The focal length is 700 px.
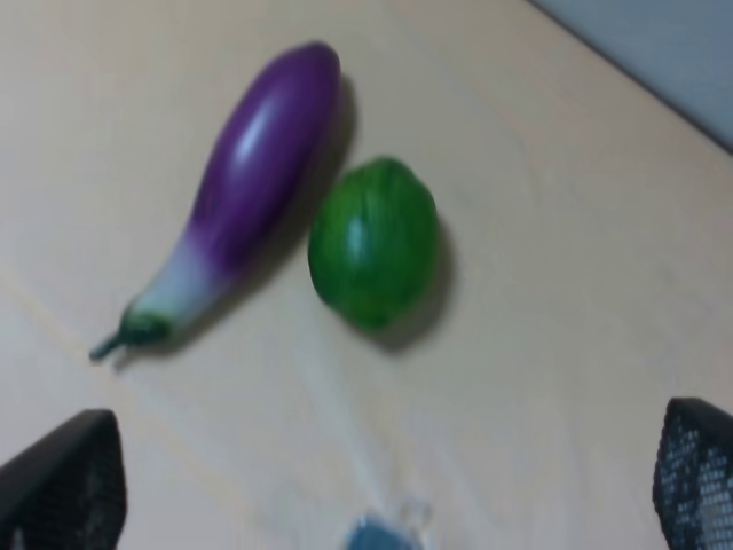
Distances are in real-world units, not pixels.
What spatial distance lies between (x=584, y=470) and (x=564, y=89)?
0.660 ft

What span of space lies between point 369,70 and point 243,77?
6.9 cm

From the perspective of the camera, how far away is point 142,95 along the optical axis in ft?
1.269

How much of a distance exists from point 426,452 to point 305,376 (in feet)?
0.244

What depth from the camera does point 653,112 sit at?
377mm

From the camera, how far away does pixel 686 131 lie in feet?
1.230

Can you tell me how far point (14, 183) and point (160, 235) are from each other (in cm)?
8.5

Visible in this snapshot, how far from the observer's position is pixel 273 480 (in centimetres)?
36.2

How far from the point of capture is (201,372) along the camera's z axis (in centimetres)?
37.0

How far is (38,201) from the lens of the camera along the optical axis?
38.2 cm

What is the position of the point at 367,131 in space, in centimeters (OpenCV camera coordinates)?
(-0.1, -7.9, 38.1)

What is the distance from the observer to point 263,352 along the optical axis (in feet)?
1.213

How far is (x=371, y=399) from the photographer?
36.6cm

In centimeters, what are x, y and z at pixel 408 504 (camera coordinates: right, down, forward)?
(2.0, 11.7, 35.8)

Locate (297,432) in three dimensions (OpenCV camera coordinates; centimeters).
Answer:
(-3.8, 8.2, 36.5)

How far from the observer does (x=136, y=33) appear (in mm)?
391

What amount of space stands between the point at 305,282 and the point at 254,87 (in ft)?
0.337

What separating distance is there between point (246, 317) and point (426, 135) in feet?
0.454
